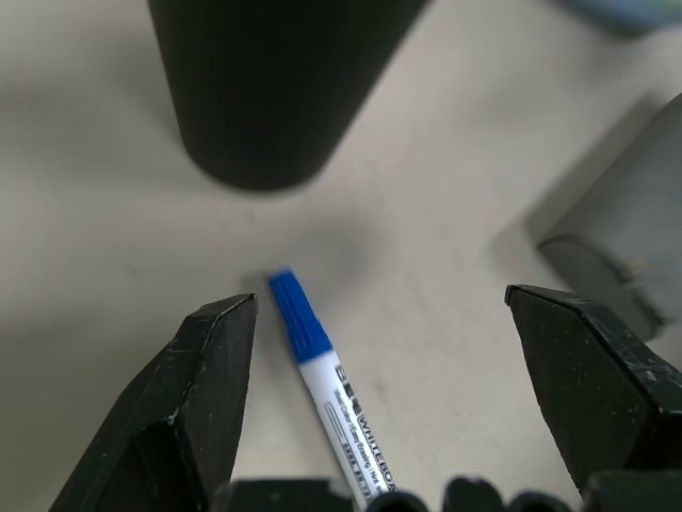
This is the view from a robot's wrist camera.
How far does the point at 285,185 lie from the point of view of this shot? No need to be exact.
16 cm

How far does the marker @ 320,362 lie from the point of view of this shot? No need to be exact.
14 cm

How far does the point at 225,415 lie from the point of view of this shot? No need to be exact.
8 cm

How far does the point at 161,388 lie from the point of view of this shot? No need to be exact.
6 cm

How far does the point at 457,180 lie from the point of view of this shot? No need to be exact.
19 cm

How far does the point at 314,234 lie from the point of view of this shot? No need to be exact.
17 cm

